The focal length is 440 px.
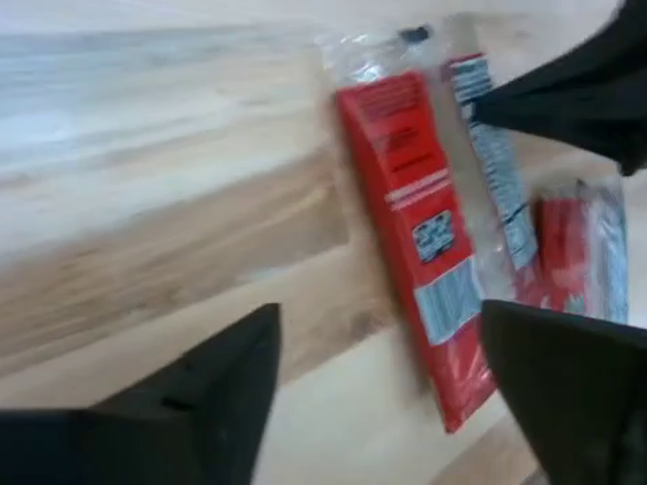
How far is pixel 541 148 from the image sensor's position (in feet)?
0.88

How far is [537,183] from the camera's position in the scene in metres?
0.27

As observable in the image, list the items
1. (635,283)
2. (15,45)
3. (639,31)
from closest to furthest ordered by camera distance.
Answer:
(15,45)
(639,31)
(635,283)

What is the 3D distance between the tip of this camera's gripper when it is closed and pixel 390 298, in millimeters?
105

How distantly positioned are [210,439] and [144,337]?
0.09 meters

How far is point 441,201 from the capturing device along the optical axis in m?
0.21

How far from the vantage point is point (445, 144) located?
21.7cm

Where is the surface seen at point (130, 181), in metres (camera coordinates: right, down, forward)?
(-0.061, -0.019, 0.140)

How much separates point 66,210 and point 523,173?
0.765 ft

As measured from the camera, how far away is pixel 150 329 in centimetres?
14.4

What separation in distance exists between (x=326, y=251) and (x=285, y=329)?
1.48 inches

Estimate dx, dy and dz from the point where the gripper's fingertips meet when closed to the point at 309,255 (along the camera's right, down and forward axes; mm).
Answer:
(-20, -15, 75)

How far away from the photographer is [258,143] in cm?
16.8

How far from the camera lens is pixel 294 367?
180 mm

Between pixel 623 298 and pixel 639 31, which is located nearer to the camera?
pixel 639 31

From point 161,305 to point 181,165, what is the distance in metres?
0.05

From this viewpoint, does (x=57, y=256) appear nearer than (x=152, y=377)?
No

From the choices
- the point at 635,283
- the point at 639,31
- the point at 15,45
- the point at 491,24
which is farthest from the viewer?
the point at 635,283

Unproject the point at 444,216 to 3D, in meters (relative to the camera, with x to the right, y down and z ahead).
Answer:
(0.059, -0.013, 0.211)

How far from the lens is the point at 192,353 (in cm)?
7.9

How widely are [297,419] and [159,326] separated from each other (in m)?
0.07

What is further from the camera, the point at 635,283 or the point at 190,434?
the point at 635,283

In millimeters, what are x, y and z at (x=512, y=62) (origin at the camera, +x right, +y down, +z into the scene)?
(120, -114, 271)

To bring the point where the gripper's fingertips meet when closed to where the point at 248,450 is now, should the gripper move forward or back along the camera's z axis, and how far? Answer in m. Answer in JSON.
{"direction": "back", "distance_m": 0.024}

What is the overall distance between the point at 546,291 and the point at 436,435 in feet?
0.35

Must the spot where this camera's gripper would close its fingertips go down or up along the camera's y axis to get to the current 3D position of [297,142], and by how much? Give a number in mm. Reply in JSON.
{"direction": "up", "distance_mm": 61}

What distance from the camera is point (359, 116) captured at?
18.8cm
